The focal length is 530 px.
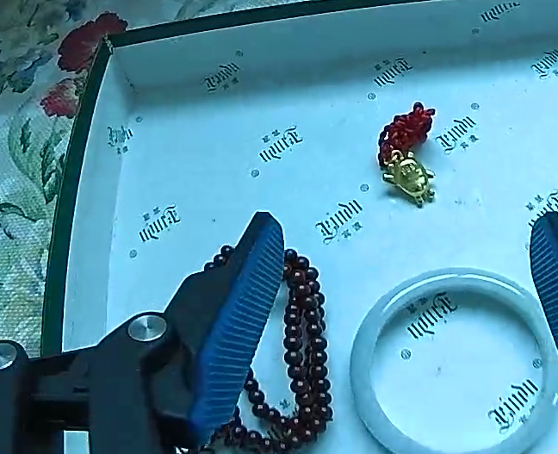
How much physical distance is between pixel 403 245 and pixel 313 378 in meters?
0.059

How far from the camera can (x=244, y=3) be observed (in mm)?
279

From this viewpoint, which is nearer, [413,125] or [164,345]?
[164,345]

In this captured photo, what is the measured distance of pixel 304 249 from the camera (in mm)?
197

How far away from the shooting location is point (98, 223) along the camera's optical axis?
0.207m

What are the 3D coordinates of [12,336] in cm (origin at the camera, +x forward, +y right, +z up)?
(20.6, -11.6, -5.3)

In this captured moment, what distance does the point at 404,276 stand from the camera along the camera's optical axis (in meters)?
0.185

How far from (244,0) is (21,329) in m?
0.208

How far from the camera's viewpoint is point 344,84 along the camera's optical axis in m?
0.225

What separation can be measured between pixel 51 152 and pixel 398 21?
0.579 feet

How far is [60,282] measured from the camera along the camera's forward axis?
0.178m

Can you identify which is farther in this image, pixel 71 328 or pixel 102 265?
pixel 102 265

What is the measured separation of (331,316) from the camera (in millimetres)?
184

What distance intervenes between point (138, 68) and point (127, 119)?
0.94 inches

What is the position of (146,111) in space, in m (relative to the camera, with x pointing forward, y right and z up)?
(0.240, -0.063, 0.050)

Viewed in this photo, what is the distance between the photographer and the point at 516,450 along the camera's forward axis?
5.78 inches

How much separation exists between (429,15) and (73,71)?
201 millimetres

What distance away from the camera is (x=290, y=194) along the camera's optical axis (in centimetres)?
20.7

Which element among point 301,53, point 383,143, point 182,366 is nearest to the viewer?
point 182,366

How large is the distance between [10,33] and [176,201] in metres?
0.217

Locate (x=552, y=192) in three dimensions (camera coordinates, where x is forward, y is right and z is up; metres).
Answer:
(0.184, 0.104, 0.010)

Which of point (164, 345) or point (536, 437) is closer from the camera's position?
point (164, 345)

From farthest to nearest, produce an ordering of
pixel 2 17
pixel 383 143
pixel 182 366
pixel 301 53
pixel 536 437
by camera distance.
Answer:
pixel 2 17, pixel 301 53, pixel 383 143, pixel 536 437, pixel 182 366
